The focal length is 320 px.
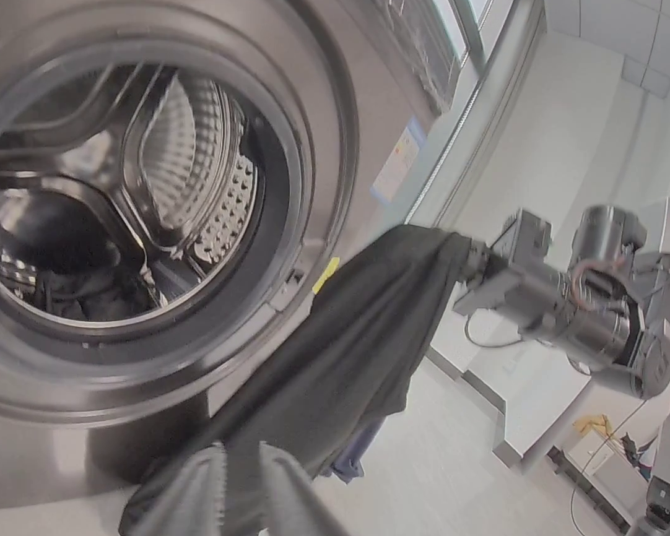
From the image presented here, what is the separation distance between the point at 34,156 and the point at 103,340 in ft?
0.92

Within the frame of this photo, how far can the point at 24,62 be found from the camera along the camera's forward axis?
100 mm

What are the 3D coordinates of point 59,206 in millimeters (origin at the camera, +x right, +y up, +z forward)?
(-412, 103, 367)

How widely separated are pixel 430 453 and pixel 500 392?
1476 millimetres

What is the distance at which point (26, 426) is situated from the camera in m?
0.20

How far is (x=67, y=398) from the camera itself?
0.780ft

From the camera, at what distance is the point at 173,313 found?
0.35 metres

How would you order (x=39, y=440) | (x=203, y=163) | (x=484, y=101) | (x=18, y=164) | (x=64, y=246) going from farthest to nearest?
(x=484, y=101), (x=203, y=163), (x=64, y=246), (x=18, y=164), (x=39, y=440)

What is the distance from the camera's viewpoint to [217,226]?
565 mm

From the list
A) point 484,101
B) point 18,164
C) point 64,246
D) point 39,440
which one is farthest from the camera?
point 484,101

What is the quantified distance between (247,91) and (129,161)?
313 mm

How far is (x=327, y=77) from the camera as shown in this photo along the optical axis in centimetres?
27.3

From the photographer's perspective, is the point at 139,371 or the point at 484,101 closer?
the point at 139,371

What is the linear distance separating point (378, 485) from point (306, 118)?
3.182 ft

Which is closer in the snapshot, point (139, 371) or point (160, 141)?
point (139, 371)

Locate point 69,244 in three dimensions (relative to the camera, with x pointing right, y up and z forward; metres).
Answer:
(-0.441, 0.046, 0.417)

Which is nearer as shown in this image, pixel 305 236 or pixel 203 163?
pixel 305 236

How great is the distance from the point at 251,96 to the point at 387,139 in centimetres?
19.2

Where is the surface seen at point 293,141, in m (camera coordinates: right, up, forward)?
(-0.033, 0.112, 0.275)

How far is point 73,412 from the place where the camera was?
0.25 metres

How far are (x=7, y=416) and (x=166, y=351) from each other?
7.28 inches

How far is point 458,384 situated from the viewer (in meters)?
2.43

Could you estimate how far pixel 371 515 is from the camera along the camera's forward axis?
2.366 feet
